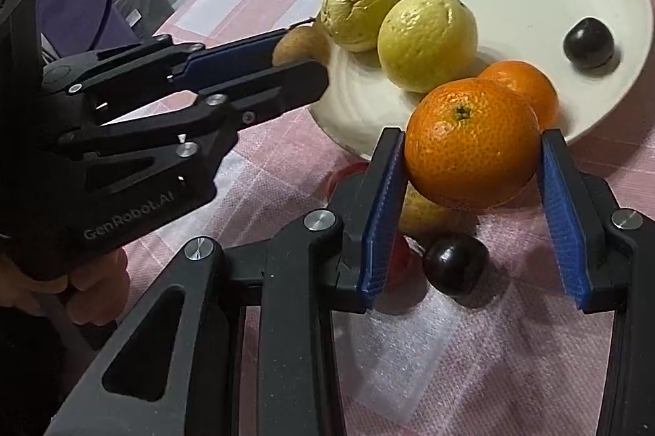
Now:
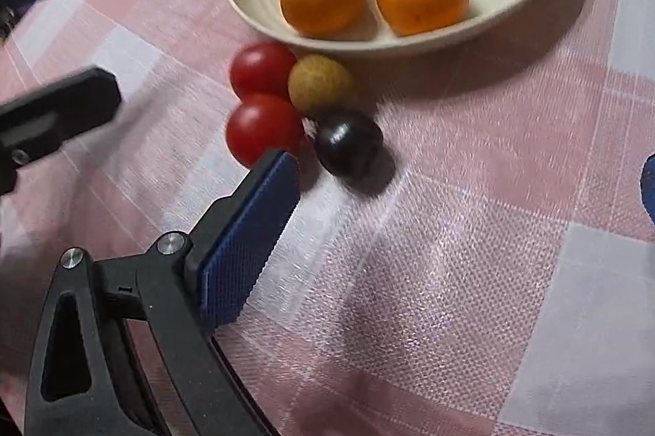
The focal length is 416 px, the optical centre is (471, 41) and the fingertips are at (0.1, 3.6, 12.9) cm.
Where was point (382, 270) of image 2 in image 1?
[494, 373]
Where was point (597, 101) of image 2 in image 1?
out of view
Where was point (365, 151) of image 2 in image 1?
[472, 267]
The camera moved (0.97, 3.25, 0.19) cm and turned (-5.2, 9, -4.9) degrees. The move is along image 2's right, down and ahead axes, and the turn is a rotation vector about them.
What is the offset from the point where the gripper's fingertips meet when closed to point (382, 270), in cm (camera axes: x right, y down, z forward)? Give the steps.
In image 1: (494, 373)
Lens distortion: too large to triangulate
Estimated depth ≈ 12.6 cm
Right of the camera ≈ -3.1 cm
Down from the camera ≈ 8.0 cm
From the fingertips = (right, down, depth) - fingertips = (-3.1, 8.0, 12.6) - (0.1, 3.6, 12.9) = (-3.2, 4.4, -0.3) cm
Would the fingertips close on that exact spot? no
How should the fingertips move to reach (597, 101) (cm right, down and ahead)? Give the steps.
In image 1: out of view, so can't triangulate
Estimated depth ≈ 16.9 cm
Right of the camera ≈ 5.3 cm
Down from the camera ≈ 2.5 cm
From the fingertips = (right, down, depth) - fingertips = (5.3, 2.5, 16.9) - (0.1, 3.6, 12.9) = (5.2, -1.1, 4.0) cm
Would the fingertips close on that exact spot? no
